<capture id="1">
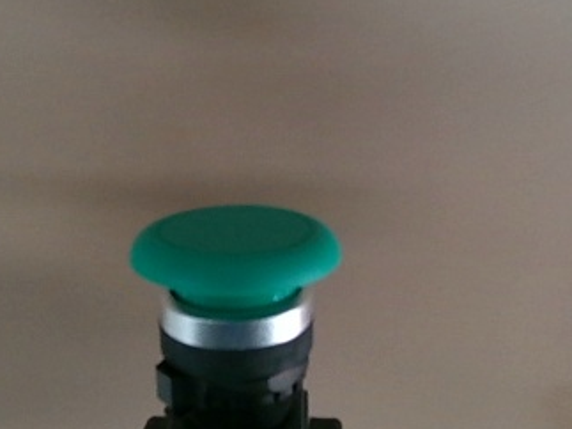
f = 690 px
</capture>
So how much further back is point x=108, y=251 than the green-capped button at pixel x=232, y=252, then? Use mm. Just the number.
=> 187
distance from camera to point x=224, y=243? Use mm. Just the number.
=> 139
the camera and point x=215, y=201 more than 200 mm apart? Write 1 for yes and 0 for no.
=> 1
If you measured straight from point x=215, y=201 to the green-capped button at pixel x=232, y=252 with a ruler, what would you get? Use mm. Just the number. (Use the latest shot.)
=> 180
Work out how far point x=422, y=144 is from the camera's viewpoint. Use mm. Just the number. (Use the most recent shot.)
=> 303
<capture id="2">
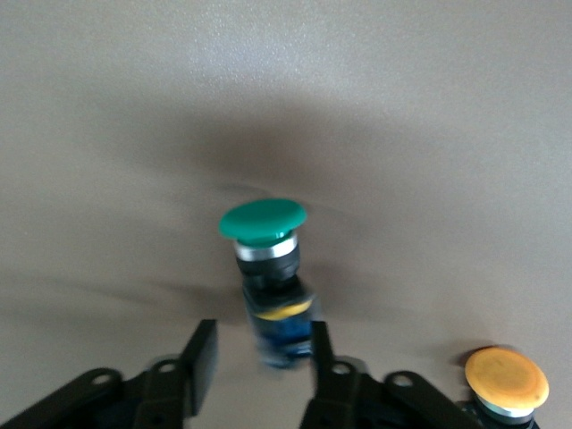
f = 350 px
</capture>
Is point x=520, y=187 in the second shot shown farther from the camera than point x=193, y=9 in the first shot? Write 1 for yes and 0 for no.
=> 0
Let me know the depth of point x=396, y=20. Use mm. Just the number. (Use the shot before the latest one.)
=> 280
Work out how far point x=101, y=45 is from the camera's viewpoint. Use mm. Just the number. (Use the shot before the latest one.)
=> 281
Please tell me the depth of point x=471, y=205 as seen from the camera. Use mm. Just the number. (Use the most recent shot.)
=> 178
